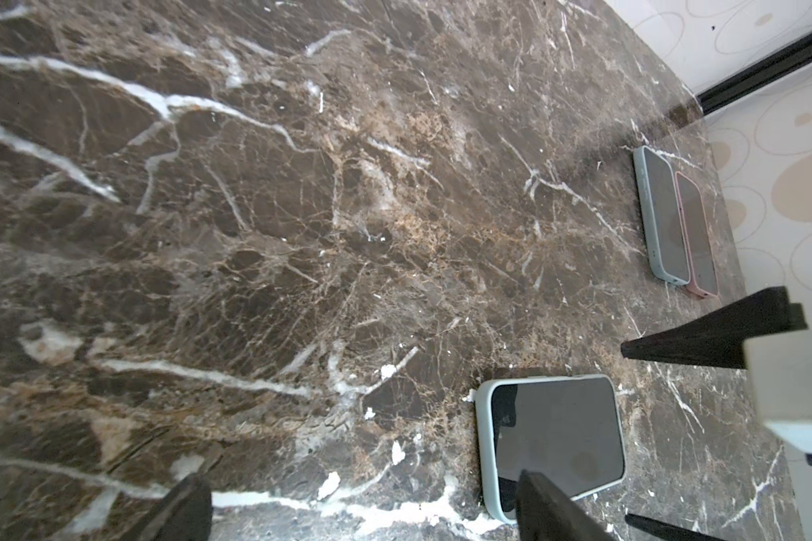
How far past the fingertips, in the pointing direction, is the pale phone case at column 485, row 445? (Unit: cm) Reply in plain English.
Around 8.1 centimetres to go.
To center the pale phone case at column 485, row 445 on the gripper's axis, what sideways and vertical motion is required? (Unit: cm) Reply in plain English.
You'd move 7.3 centimetres right and 7.1 centimetres down.
